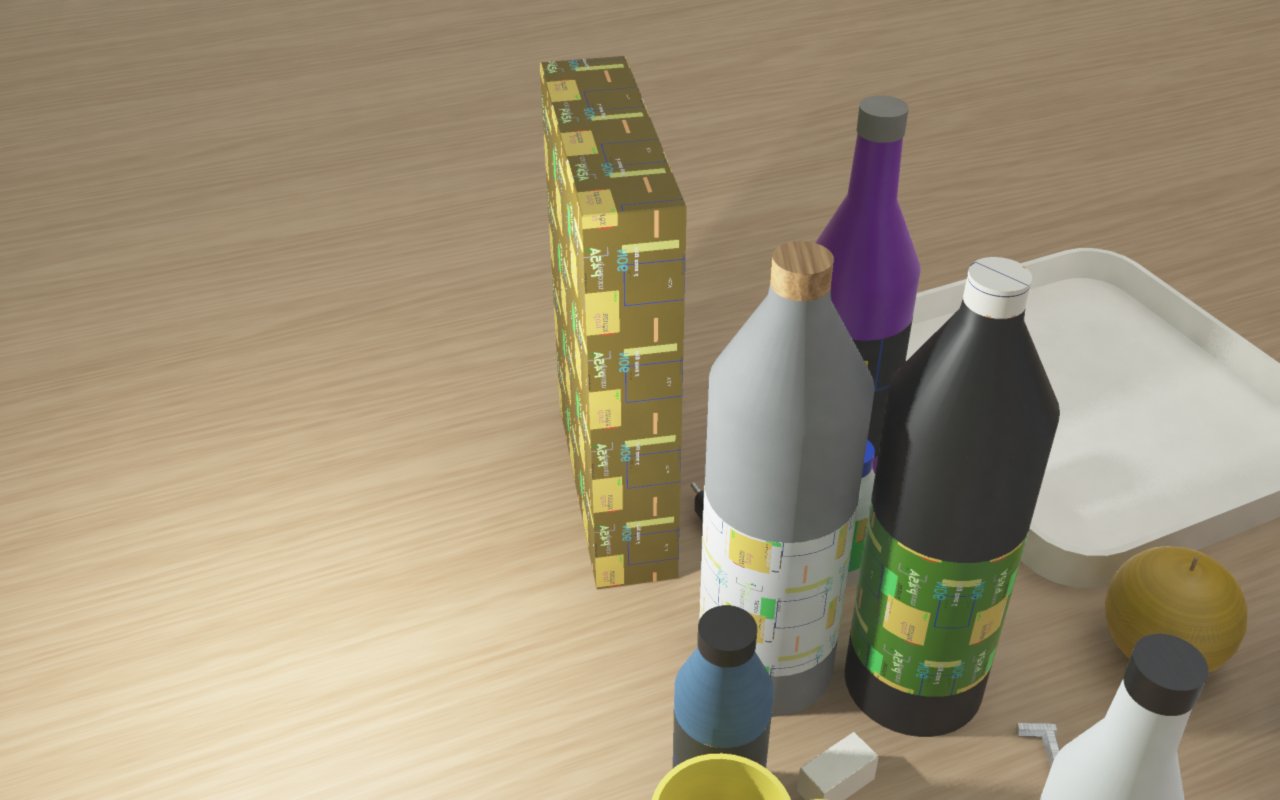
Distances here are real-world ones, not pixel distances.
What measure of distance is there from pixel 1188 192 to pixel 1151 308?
240 mm

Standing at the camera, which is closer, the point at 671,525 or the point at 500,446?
the point at 671,525

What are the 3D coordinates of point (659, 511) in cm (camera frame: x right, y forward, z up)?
(1.3, 82.0, -7.4)

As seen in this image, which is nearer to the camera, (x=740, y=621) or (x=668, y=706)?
(x=740, y=621)

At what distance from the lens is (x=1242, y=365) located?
1.03m

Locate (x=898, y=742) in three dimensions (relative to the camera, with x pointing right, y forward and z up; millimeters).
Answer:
(159, 760, -210)

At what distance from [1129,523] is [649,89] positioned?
2.642 ft

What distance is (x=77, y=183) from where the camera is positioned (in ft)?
4.26

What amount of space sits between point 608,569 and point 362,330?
37.8 cm

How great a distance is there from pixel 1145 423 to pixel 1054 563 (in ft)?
0.66

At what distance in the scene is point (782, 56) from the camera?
1538 millimetres

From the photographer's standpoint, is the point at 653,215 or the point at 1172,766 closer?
the point at 1172,766

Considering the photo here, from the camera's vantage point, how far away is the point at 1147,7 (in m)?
1.65

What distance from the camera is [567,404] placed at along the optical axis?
3.034 feet

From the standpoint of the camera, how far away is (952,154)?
4.398 ft

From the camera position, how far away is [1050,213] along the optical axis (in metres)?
1.24

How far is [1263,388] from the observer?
101.5cm

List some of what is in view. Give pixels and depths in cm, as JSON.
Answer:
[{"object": "bottle", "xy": [723, 691], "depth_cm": 63.0}]
